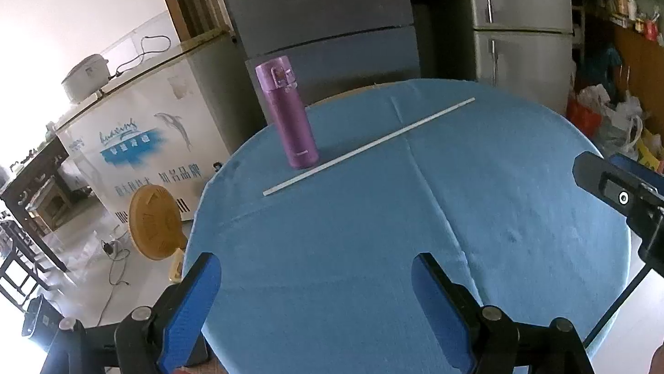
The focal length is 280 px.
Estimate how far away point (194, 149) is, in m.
1.133
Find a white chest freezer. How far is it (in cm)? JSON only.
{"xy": [140, 136], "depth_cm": 109.5}
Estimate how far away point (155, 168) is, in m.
1.199
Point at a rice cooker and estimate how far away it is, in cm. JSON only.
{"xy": [85, 77], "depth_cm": 98.5}
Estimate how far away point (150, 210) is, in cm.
102.1
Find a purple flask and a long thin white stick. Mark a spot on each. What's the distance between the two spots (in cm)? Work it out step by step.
Purple flask: at (288, 116), depth ≈ 49.1 cm
Long thin white stick: at (367, 146), depth ≈ 55.6 cm
Difference across the image ≈ 16.0 cm
Depth difference = 55.6 - 49.1 = 6.5 cm
Straight-line distance = √(difference across the image² + depth difference²) = √(16.0² + 6.5²) = 17.3 cm
